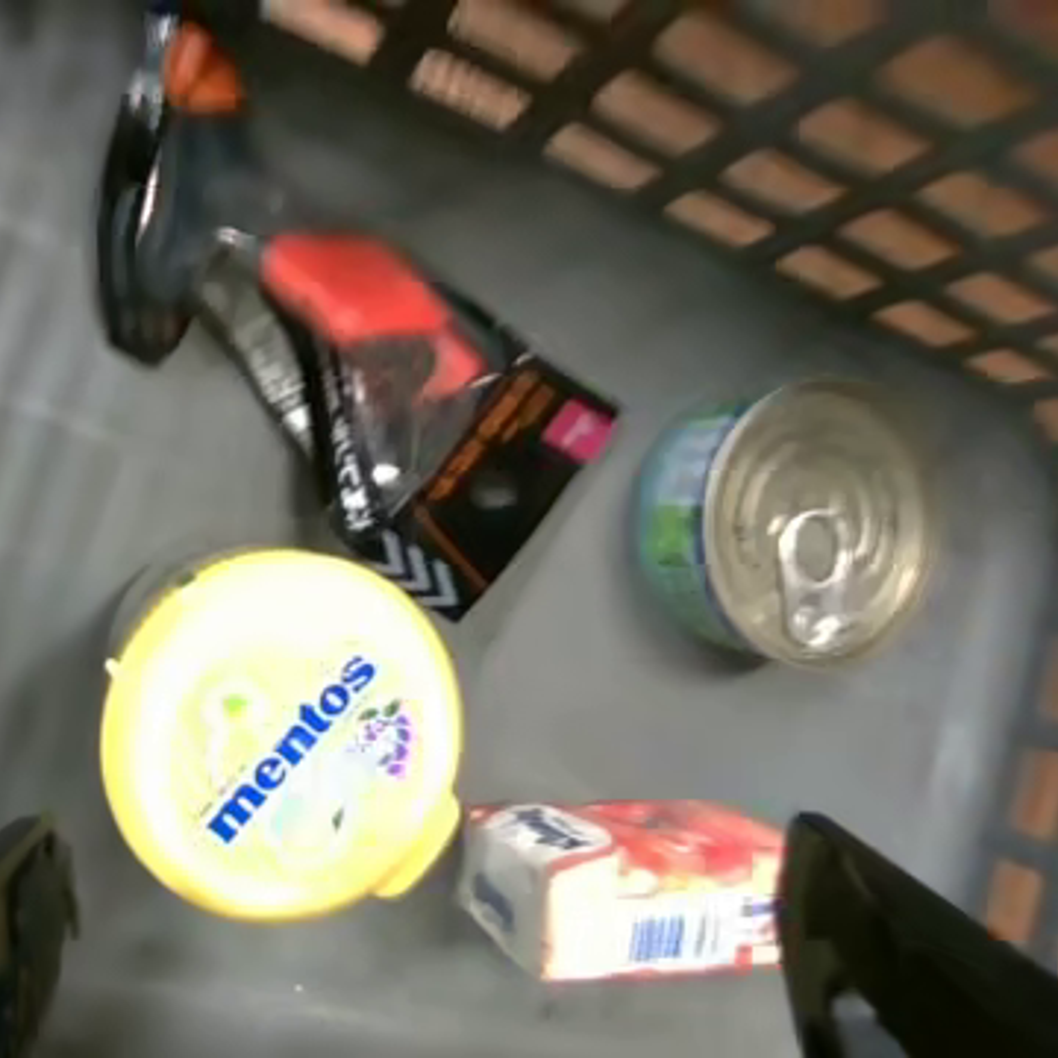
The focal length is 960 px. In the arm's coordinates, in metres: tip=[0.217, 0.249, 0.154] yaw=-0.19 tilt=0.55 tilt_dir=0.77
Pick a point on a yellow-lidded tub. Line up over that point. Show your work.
Yellow-lidded tub: pixel (283, 709)
Where the gripper would land: (329, 775)
Error right in the image ≈ -0.006 m
Error up in the image ≈ 0.009 m
Image right, in the arm's axes = (cos(yaw), sin(yaw)) = (cos(-0.19), sin(-0.19)) = (0.982, -0.189)
Image up, in the arm's axes = (-sin(yaw), cos(yaw)) = (0.189, 0.982)
Move = error right × image right + error up × image up = -0.006 × (0.982, -0.189) + 0.009 × (0.189, 0.982) = (-0.004, 0.010) m
New position = tip + move = (0.217, 0.249) + (-0.004, 0.010) = (0.213, 0.259) m
Length of the move = √((-0.004)² + 0.010²) = 0.011 m
Already lined up (within 0.02 m)? 0.011 < 0.02, so yes
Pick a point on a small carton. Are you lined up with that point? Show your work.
Small carton: pixel (615, 886)
Where the gripper would land: (329, 775)
Error right in the image ≈ 0.077 m
Error up in the image ≈ -0.044 m
Image right, in the arm's axes = (cos(yaw), sin(yaw)) = (cos(-0.19), sin(-0.19)) = (0.982, -0.189)
Image up, in the arm's axes = (-sin(yaw), cos(yaw)) = (0.189, 0.982)
Move = error right × image right + error up × image up = 0.077 × (0.982, -0.189) + (-0.044) × (0.189, 0.982) = (0.067, -0.058) m
New position = tip + move = (0.217, 0.249) + (0.067, -0.058) = (0.284, 0.191) m
Length of the move = √(0.067² + (-0.058)²) = 0.089 m
Lined up (within 0.02 m)? 0.089 ≥ 0.02, so no
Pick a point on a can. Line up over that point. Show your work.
Can: pixel (786, 533)
Where the gripper would land: (329, 775)
Error right in the image ≈ 0.136 m
Error up in the image ≈ 0.032 m
Image right, in the arm's axes = (cos(yaw), sin(yaw)) = (cos(-0.19), sin(-0.19)) = (0.982, -0.189)
Image up, in the arm's axes = (-sin(yaw), cos(yaw)) = (0.189, 0.982)
Move = error right × image right + error up × image up = 0.136 × (0.982, -0.189) + 0.032 × (0.189, 0.982) = (0.140, 0.006) m
New position = tip + move = (0.217, 0.249) + (0.140, 0.006) = (0.357, 0.255) m
Length of the move = √(0.140² + 0.006²) = 0.140 m
Already lined up (within 0.02 m)? 0.140 ≥ 0.02, so no
